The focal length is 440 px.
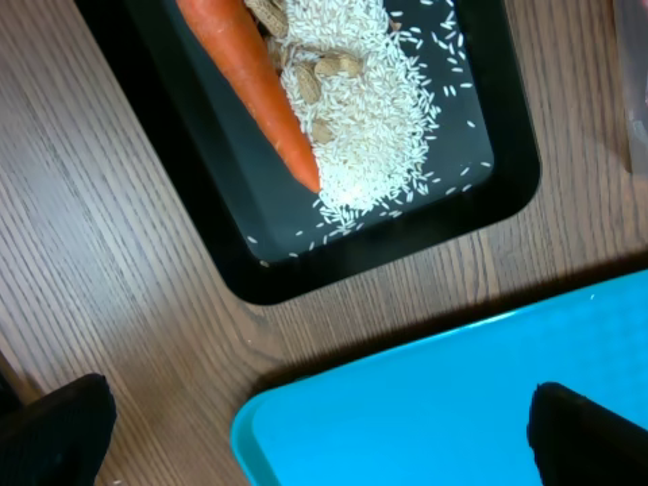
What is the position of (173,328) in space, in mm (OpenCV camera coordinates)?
(-108, 62, 314)

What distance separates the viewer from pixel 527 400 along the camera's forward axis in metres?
0.334

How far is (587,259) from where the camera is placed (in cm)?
29.8

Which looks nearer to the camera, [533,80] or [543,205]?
[533,80]

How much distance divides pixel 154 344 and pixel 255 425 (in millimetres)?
100

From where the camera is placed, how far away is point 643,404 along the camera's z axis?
13.24 inches

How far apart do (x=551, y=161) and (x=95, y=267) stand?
30.7cm

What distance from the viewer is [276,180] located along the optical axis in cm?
27.3

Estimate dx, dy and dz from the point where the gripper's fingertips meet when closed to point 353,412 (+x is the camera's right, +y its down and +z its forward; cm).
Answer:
(2.3, 9.6, 24.1)

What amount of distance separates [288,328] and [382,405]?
0.317ft

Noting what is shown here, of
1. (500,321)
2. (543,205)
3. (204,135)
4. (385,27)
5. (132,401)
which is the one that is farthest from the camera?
(132,401)

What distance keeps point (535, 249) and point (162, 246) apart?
9.84 inches

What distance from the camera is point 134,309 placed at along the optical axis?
1.011 feet

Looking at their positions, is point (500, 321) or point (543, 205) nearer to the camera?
point (543, 205)

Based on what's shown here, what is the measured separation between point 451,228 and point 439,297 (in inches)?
2.56

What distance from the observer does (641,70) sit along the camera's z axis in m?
0.239

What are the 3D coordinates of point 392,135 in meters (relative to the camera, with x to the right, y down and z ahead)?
(0.040, -0.063, 0.258)

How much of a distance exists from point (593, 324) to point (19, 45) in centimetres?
41.0

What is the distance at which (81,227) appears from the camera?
0.287 metres

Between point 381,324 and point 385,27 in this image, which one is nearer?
point 385,27

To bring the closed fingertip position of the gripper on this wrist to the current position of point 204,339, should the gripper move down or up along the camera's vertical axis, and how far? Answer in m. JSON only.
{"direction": "down", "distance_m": 0.036}

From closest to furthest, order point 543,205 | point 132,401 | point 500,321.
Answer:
point 543,205 < point 500,321 < point 132,401

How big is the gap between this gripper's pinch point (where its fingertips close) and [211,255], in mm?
171

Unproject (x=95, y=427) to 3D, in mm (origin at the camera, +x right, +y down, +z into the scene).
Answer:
(-46, 37, 88)

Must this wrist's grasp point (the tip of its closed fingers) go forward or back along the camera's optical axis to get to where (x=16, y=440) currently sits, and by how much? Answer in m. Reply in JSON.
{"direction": "back", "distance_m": 0.029}

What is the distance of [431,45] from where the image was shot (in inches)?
9.70

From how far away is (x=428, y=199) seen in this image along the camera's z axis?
10.95 inches
